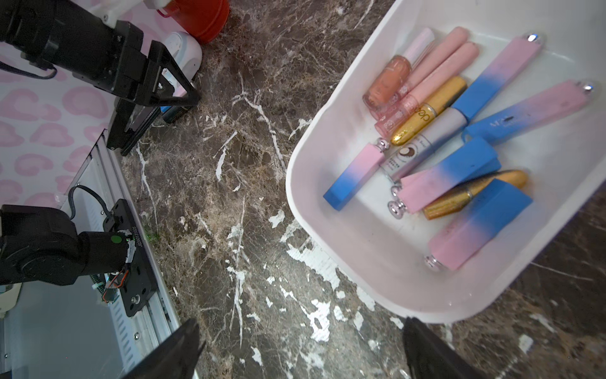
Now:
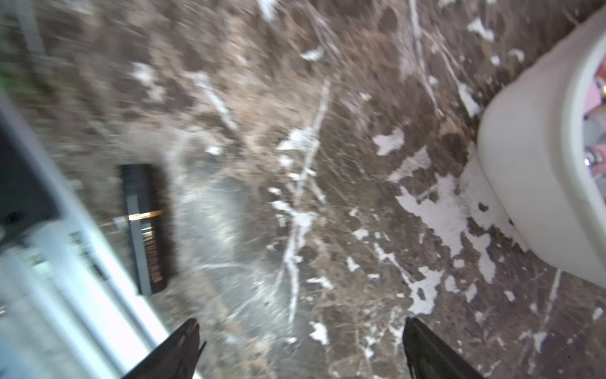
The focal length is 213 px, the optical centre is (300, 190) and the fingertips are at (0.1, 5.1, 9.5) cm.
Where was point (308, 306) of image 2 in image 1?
[248, 334]
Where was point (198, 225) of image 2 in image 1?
[199, 286]
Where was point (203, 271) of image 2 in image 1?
[201, 312]
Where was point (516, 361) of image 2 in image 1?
out of view
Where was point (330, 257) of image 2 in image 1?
[256, 298]
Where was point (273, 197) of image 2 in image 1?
[227, 265]
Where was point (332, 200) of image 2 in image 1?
[253, 260]
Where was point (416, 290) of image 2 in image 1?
[313, 320]
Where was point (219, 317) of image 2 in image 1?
[208, 342]
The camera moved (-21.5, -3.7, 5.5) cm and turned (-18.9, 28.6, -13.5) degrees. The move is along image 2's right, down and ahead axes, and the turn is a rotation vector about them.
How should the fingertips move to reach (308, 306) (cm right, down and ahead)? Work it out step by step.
Same point in image 1: (248, 334)
Lens distortion: small
With the camera's turn undone = (248, 334) rotated by (18.9, -28.6, 13.5) degrees = (96, 245)
Shift in x = 96 - 308 = -212 px
Pixels from centre = 96 - 300 = -204 px
Depth = (focal length * move right - pixels from centre * move ahead) / shift = (213 * (-21.5) - (-204) * 5.5) / (-212) = (-4579.5 - (-1122)) / (-212) = -3457.5 / (-212) = 16.3 cm
Right of the camera ~ 0.6 cm
Down from the camera ~ 8.3 cm
From the fingertips = (right, down, depth) - fingertips = (0.6, 8.3, 16.3) - (0.1, 5.1, 9.5) = (0.5, 3.2, 6.8) cm
Between the fingers? no
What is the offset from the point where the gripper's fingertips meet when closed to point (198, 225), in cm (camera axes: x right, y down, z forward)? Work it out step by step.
Same point in image 1: (199, 286)
Lens distortion: small
With the camera's turn undone = (199, 286) rotated by (18.9, -28.6, 13.5) degrees = (6, 185)
Shift in x = 6 - 198 = -192 px
Pixels from centre = 6 - 300 = -294 px
Depth = (focal length * move right - pixels from centre * move ahead) / shift = (213 * (-21.5) - (-294) * 5.5) / (-192) = (-4579.5 - (-1617)) / (-192) = -2962.5 / (-192) = 15.4 cm
Right of the camera = (x - centre x) * depth / focal length = (198 - 300) * 15.4 / 213 = -7.4 cm
Down from the camera = (y - centre y) * depth / focal length = (225 - 190) * 15.4 / 213 = 2.5 cm
From the fingertips = (right, down, depth) - fingertips = (-7.4, 2.5, 15.4) - (0.1, 5.1, 9.5) = (-7.5, -2.6, 5.9) cm
Between the fingers? no
